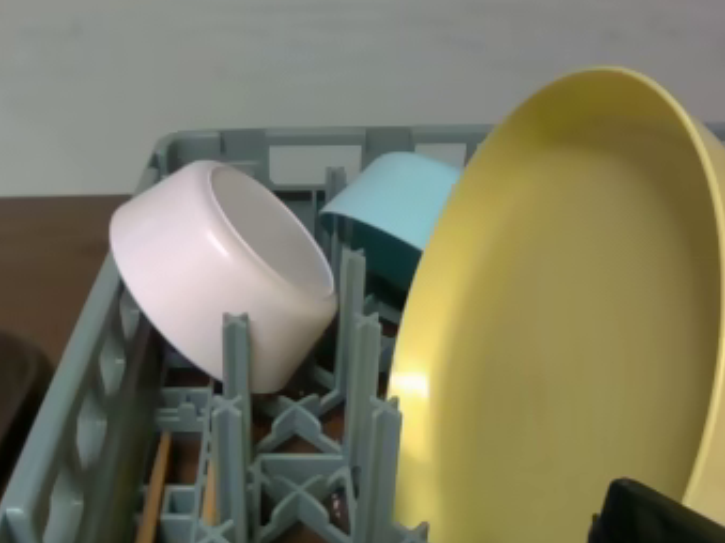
How far back from the lens is the grey pegged plastic rack @ 268,443? (Unit: centimeters)

32.4

what is distance between the surface at 189,73 and the grey pegged plastic rack @ 268,443
(Unit: centimeters)

33.8

What's the spatial distance between the round yellow plastic plate @ 567,381 and the surface at 542,187? (Unit: centimeters)

7.1

Distance of the surface at 542,187 from camera < 43 centimeters? Reply YES or NO.

YES

